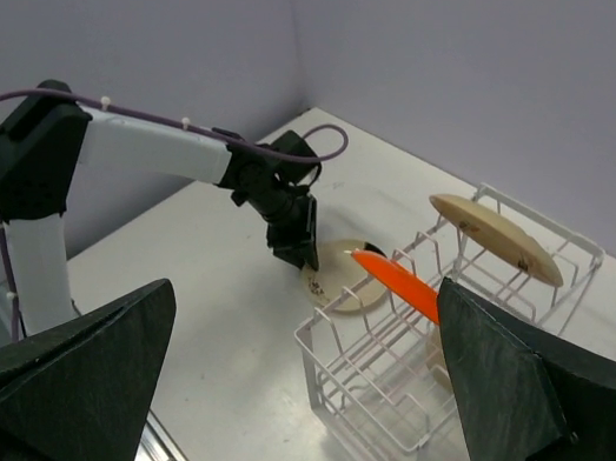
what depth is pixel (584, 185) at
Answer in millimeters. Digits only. 736
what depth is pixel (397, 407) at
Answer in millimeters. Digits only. 632
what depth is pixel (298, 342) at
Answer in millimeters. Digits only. 455
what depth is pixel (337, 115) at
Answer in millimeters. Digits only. 1125
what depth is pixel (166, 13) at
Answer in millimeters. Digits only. 844
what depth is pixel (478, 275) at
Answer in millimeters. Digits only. 763
